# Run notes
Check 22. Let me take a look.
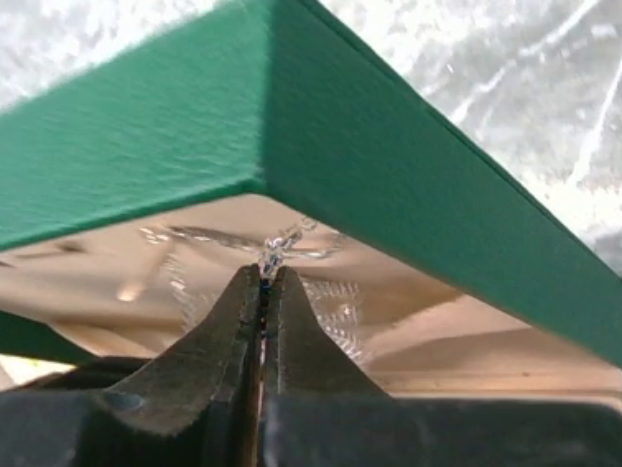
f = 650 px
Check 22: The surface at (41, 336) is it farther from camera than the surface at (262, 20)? Yes
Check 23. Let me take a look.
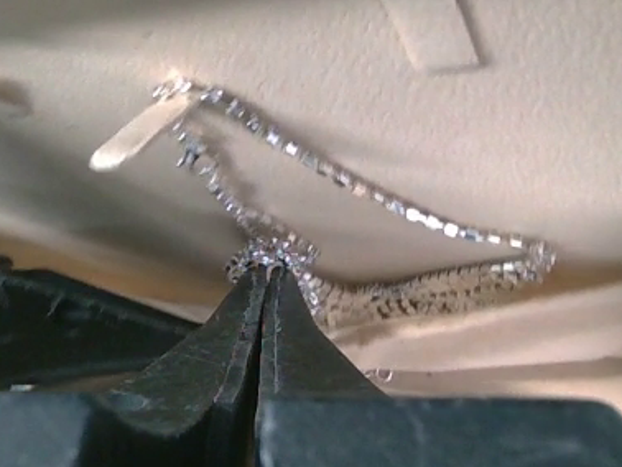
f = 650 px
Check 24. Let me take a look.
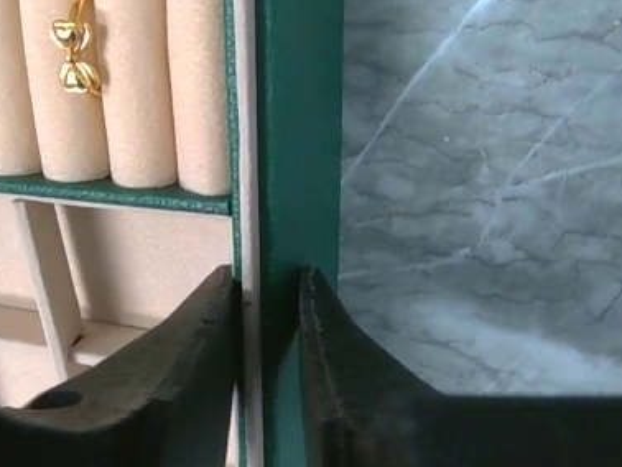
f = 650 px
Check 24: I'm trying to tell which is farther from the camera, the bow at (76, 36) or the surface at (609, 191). The surface at (609, 191)
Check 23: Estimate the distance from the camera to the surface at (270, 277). Approximately 0.138 meters
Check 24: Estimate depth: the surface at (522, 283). Approximately 0.177 meters
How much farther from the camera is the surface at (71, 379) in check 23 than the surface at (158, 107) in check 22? 0.047 meters
